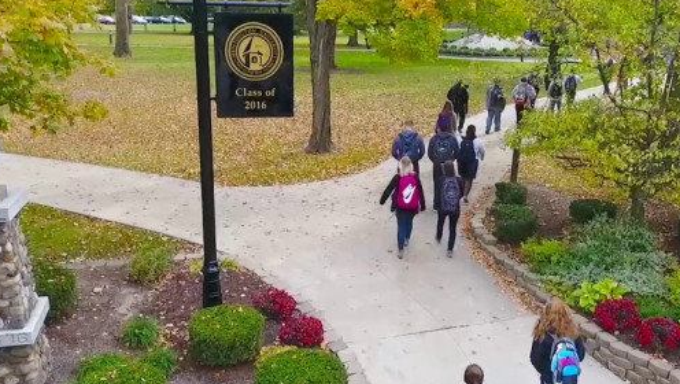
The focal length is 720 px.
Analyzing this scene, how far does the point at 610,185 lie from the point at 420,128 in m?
7.07

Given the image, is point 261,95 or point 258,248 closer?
point 261,95

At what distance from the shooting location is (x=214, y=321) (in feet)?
22.3

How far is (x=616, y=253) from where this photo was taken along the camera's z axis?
8.57m

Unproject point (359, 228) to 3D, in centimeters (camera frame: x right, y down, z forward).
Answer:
(31, 55, 1093)

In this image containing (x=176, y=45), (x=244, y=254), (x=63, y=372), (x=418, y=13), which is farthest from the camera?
(x=176, y=45)

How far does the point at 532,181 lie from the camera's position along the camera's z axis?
13468mm

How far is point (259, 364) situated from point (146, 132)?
12650 millimetres

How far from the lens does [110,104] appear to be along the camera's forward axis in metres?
21.8

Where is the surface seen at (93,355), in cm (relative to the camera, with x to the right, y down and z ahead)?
(-220, 148, 685)

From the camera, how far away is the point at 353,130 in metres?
18.3

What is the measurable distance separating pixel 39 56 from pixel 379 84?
21.6m

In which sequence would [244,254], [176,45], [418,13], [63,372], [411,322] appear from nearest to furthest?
[63,372]
[411,322]
[244,254]
[418,13]
[176,45]

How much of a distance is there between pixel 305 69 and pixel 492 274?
24.4 metres

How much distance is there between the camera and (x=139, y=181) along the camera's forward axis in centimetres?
1353

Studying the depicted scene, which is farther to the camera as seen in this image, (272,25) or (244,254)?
(244,254)

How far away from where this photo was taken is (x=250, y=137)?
1738 cm

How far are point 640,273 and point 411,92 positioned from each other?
17581 millimetres

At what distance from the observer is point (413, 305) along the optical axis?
8.40 m

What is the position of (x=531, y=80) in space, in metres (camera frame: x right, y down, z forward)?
(2.63, -1.54, 9.66)

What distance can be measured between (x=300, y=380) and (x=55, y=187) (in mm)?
8777

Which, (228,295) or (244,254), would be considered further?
(244,254)

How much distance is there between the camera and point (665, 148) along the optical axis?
827 centimetres
